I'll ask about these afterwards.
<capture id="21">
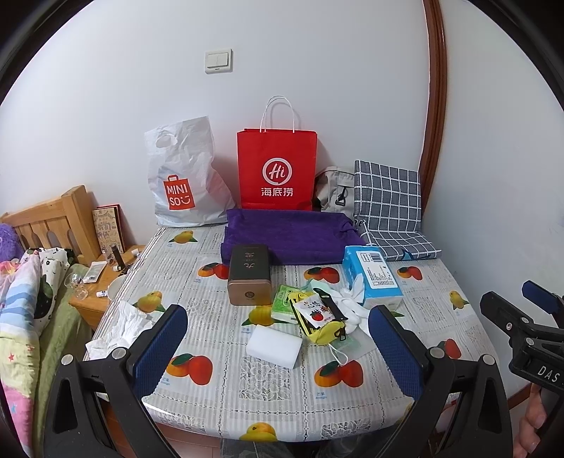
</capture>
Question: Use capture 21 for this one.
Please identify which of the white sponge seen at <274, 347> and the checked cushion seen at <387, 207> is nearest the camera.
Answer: The white sponge

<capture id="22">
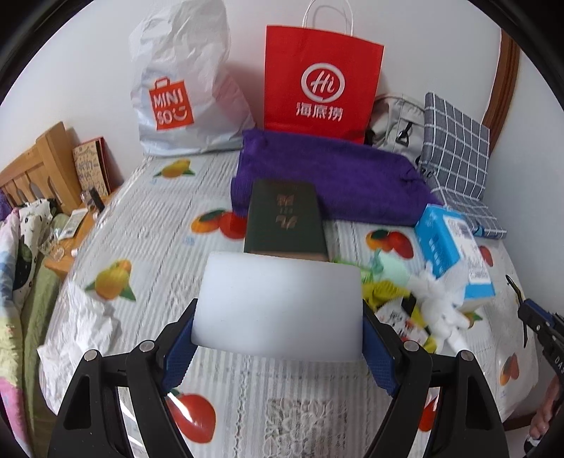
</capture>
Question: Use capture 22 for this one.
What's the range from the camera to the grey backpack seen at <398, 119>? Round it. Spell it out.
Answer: Thirty-eight centimetres

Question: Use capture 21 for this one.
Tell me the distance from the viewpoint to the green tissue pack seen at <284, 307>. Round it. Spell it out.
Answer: Thirty-eight centimetres

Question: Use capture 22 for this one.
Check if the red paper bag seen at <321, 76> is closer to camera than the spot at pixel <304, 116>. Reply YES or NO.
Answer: YES

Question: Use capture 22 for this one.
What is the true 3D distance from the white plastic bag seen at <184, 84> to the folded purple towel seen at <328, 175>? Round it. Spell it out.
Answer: Thirty centimetres

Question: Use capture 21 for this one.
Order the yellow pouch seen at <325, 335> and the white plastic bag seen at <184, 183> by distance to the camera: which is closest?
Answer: The yellow pouch

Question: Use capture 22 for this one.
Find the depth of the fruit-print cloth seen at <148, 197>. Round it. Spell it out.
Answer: Thirty-two centimetres

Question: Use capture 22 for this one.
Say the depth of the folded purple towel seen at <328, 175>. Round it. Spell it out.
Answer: Thirty-seven centimetres

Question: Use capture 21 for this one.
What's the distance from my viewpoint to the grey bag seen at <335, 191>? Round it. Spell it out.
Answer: Sixty-six centimetres

